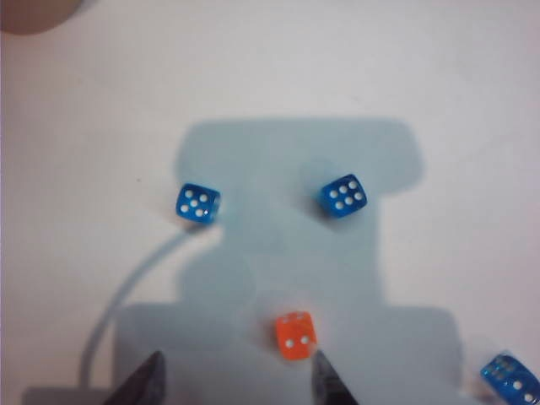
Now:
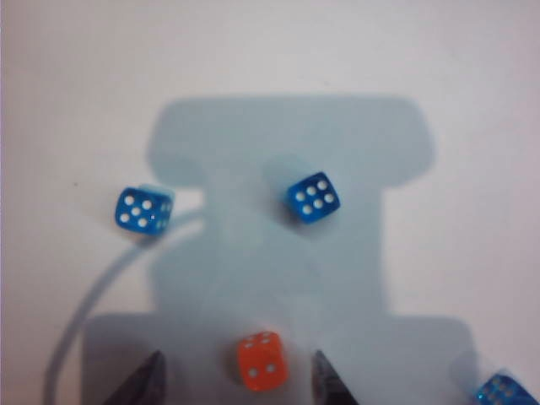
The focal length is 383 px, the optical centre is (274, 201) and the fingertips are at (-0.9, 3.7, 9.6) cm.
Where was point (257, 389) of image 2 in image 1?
[292, 357]
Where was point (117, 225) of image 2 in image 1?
[177, 215]
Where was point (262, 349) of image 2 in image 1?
[297, 325]
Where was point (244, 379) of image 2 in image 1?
[281, 348]
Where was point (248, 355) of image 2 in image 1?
[285, 329]
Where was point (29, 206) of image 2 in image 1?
[98, 198]
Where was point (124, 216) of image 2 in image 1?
[184, 207]
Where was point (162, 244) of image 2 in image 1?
[211, 233]
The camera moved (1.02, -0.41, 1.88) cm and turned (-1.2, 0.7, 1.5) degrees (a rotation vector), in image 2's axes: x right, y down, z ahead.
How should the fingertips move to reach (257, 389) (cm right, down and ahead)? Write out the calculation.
Match in image 1: (292, 357)
Lens distortion: small
Corrected for the turn = (292, 357) rotated by (1.2, -0.7, -1.5) degrees = (291, 347)
Parallax in y = 347 - 389 = -42 px
Pixels from centre = 347 - 201 = 146 px
Depth = (focal length · move down - pixels from centre · move ahead) / parallax = (383 · (-0.41) - 146 · 1.88) / (-42) = (-157.03 - 274.48) / (-42) = -431.51 / (-42) = 10.3 cm
Right of the camera = (x - centre x) · depth / focal length = (257 - 274) · 10.3 / 383 = -0.5 cm
Down from the camera = (y - centre y) · depth / focal length = (389 - 201) · 10.3 / 383 = 5.1 cm
Offset = (right, down, depth) - fingertips = (-0.5, 5.1, 10.3) - (-0.9, 3.7, 9.6) = (0.4, 1.4, 0.7) cm
Would closing now pinch that exact spot? maybe
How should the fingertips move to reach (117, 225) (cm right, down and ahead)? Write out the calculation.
Match in image 1: (177, 215)
Lens distortion: small
Corrected for the turn = (177, 215) rotated by (1.2, -0.7, -1.5) degrees = (172, 210)
Parallax in x = 172 - 117 = 55 px
Pixels from centre = 172 - 274 = -102 px
Depth = (focal length · move right - pixels from centre · move ahead) / parallax = (383 · 1.02 - (-102) · 1.88) / 55 = (390.66 - (-191.76)) / 55 = 582.42 / 55 = 10.6 cm
Right of the camera = (x - centre x) · depth / focal length = (117 - 274) · 10.6 / 383 = -4.3 cm
Down from the camera = (y - centre y) · depth / focal length = (225 - 201) · 10.6 / 383 = 0.7 cm
Offset = (right, down, depth) - fingertips = (-4.3, 0.7, 10.6) - (-0.9, 3.7, 9.6) = (-3.4, -3.0, 1.0) cm
Would closing now pinch that exact spot? no
